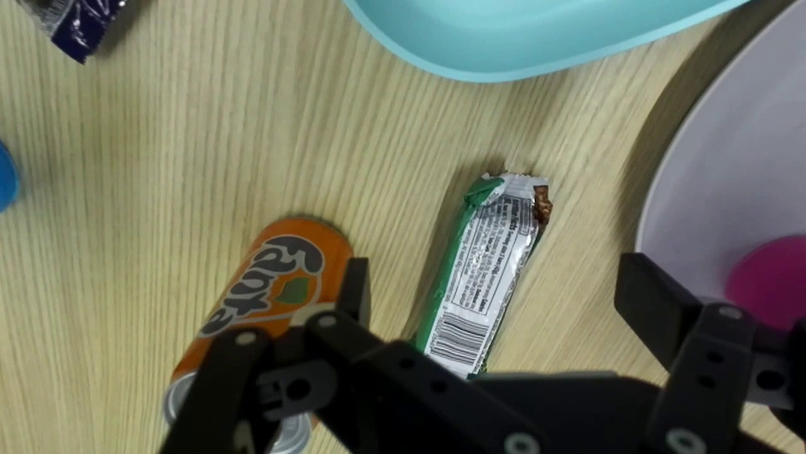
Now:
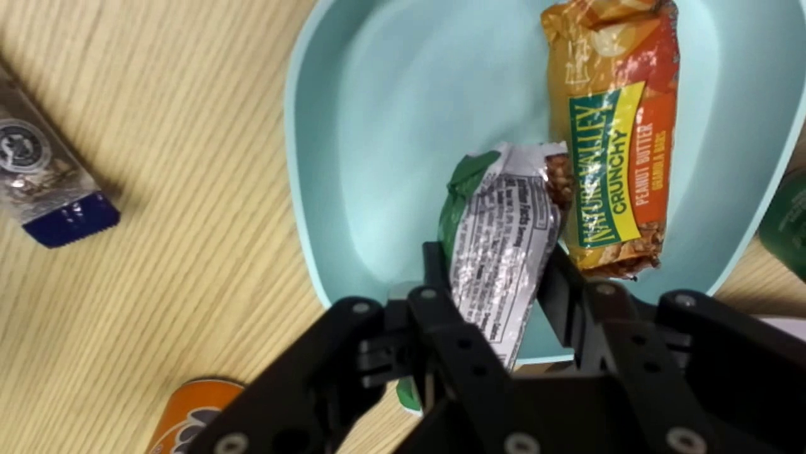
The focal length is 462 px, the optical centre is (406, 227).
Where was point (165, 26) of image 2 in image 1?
out of view
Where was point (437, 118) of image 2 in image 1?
out of view
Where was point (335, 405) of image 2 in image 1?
on the gripper
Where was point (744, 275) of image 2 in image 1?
out of view
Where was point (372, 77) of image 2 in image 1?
out of view
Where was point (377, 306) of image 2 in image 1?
on the gripper
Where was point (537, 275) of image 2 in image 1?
moved
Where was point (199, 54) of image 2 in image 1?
out of view
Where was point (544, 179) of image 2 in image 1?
moved
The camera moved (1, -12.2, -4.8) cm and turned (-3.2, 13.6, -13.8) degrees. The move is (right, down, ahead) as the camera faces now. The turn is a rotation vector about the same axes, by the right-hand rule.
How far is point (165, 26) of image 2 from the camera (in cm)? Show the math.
Same point in image 1: out of view, so can't triangulate
Depth ≈ 17.7 cm
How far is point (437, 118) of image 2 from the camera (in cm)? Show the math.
Same point in image 1: out of view, so can't triangulate
Depth ≈ 19.7 cm
